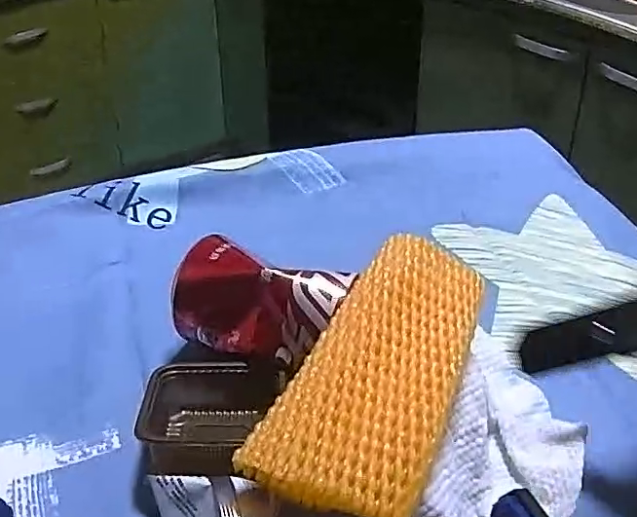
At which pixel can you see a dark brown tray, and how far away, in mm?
[193,418], 298 mm

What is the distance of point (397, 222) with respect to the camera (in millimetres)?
459

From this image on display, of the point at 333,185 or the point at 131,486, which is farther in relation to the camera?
the point at 333,185

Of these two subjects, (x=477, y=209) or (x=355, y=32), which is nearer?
(x=477, y=209)

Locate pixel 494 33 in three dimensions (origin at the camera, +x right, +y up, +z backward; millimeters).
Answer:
(342, 435, -1065)

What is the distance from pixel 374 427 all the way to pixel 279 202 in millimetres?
280

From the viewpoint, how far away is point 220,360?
330mm

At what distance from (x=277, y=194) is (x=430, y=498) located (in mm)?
303

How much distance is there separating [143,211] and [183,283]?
166mm

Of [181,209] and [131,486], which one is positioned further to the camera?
[181,209]

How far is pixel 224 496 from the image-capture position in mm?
227

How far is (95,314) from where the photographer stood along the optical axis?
366 millimetres

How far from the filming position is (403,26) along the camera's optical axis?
1248 mm

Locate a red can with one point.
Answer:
(238, 301)

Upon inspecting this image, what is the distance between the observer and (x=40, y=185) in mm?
1697

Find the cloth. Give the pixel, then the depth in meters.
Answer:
(18,318), 0.361 meters

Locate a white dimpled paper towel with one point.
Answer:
(481, 503)

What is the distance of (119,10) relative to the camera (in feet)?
5.259

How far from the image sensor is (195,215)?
0.458m

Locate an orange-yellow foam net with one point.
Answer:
(364,378)

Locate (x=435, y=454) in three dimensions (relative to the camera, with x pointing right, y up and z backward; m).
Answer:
(0.047, -0.074, -0.220)

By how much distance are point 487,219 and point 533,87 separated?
0.696 meters
